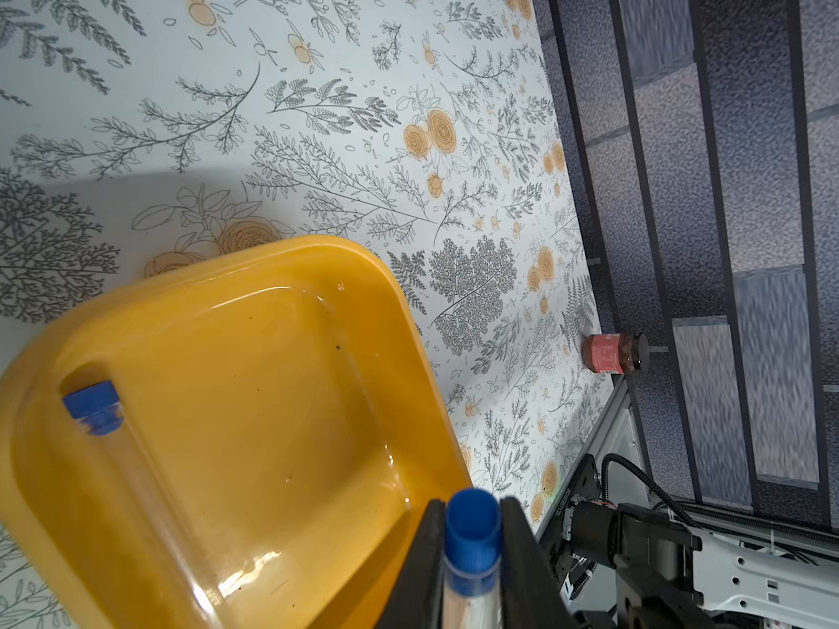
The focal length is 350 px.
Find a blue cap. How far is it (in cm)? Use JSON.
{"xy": [93, 402], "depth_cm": 15.4}
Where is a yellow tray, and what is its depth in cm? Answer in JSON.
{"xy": [261, 357], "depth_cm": 21.1}
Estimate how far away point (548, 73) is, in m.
0.584
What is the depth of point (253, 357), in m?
0.208
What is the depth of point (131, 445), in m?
0.165
